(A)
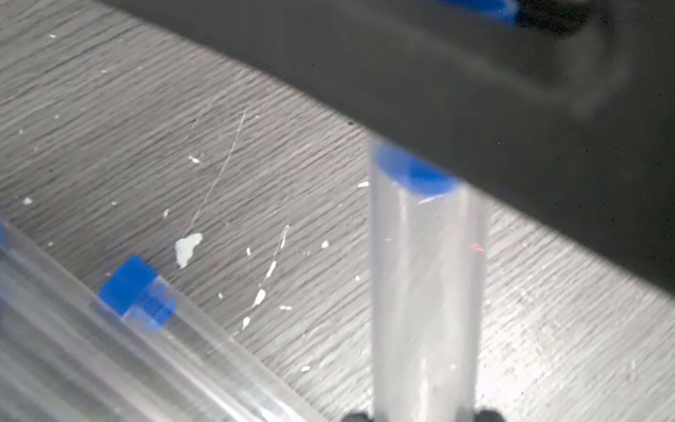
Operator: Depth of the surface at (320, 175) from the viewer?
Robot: 8.3 inches
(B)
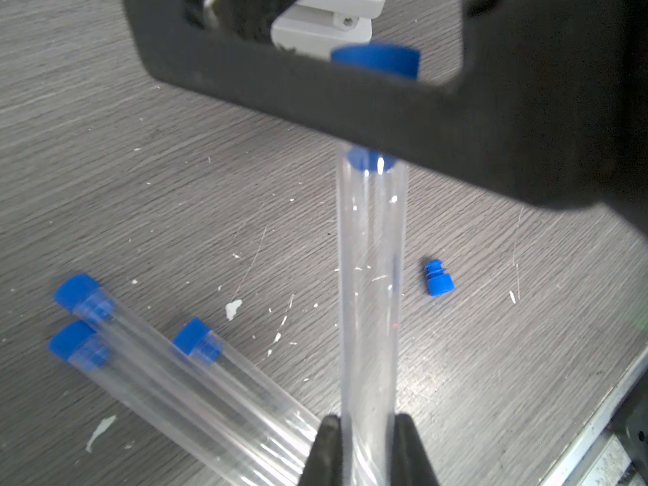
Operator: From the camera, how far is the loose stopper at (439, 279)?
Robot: 7.8 inches
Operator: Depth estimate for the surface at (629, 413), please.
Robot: 8.2 inches
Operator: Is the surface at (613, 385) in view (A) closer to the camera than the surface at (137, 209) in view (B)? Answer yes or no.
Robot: no
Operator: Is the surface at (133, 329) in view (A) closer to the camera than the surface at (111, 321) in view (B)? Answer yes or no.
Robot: no
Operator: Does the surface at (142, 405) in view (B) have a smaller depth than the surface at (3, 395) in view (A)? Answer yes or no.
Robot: yes
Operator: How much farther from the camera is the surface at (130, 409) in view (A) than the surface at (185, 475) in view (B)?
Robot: 1.4 inches
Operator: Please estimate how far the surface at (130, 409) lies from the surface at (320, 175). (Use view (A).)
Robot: 3.5 inches
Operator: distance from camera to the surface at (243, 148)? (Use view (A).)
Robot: 8.1 inches
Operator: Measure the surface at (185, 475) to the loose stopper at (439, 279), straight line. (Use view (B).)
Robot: 6.6 inches
